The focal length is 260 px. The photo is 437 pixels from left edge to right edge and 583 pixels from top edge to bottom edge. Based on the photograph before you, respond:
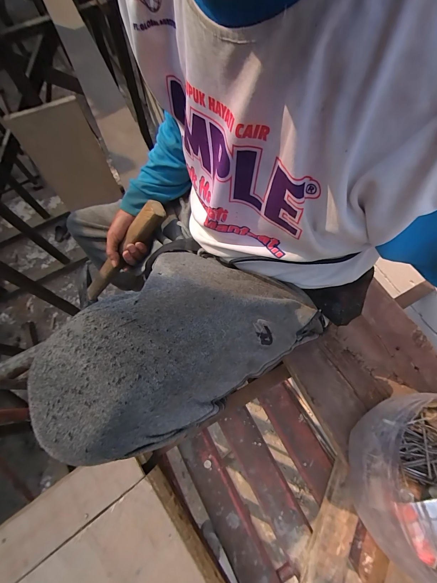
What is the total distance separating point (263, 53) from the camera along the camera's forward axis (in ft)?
0.502

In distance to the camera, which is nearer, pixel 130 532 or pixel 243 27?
pixel 243 27

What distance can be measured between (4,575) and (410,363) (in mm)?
764

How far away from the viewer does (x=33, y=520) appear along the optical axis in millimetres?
387

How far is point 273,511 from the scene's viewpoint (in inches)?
20.69

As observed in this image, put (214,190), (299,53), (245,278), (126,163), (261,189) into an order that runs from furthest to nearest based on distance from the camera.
(126,163)
(245,278)
(214,190)
(261,189)
(299,53)

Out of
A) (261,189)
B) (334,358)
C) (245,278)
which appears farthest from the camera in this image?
(334,358)

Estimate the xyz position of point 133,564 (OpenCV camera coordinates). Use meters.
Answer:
(-0.121, 0.390, 0.371)

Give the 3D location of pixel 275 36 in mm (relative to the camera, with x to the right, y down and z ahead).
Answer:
(32, -141, 144)

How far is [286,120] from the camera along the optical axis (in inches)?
6.93

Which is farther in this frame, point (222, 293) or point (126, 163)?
point (126, 163)

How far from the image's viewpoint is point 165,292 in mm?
255

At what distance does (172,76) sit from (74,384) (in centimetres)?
30.2

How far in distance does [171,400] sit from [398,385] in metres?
0.534

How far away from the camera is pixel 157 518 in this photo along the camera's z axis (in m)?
0.393

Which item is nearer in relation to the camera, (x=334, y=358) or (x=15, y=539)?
(x=15, y=539)

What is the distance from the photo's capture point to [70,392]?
0.520 ft

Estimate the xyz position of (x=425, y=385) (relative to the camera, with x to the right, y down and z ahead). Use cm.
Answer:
(41.6, 18.8, 52.2)

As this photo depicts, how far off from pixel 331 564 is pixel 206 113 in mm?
724

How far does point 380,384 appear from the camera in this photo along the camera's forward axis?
527 mm

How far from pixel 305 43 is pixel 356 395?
1.836ft

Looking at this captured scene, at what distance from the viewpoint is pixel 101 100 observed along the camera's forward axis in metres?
0.876

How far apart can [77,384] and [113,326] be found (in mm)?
42
